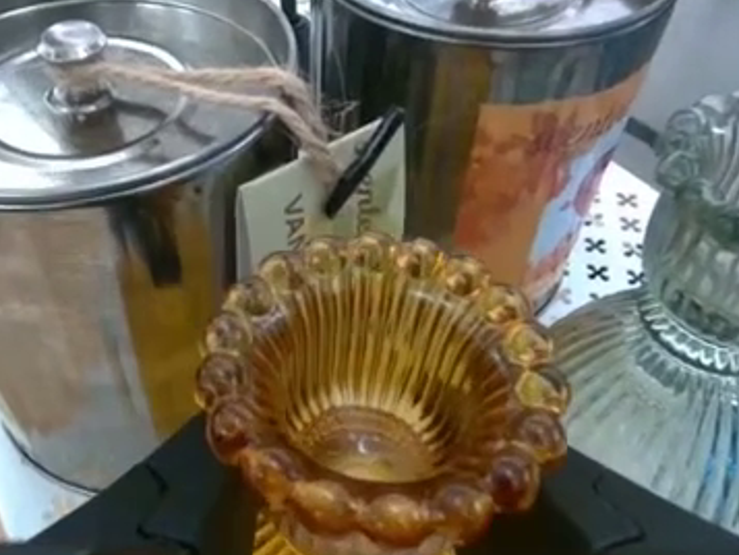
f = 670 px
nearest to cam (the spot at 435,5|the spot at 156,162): the spot at 156,162
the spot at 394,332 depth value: 9.5 cm
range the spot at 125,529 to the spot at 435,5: 10.5 cm
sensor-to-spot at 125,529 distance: 5.9 cm
